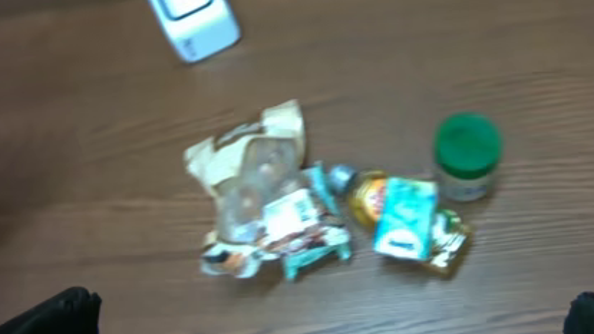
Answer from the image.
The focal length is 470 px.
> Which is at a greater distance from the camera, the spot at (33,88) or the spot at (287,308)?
the spot at (33,88)
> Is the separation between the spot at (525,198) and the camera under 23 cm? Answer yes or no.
no
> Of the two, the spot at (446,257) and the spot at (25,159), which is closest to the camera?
the spot at (446,257)
